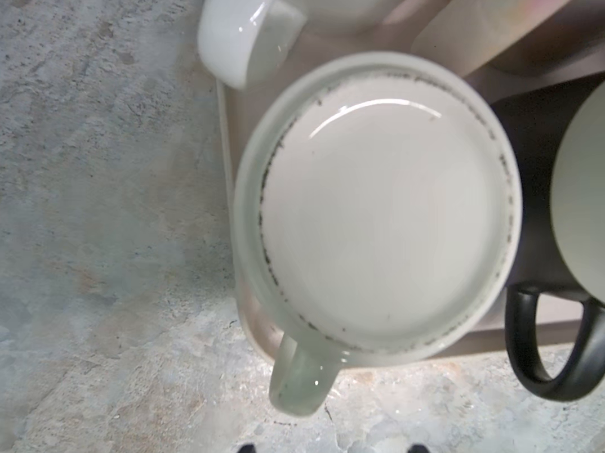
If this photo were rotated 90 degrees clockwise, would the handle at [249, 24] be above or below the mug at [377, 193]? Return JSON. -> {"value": "above"}
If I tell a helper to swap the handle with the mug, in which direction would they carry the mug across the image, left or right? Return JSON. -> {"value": "left"}
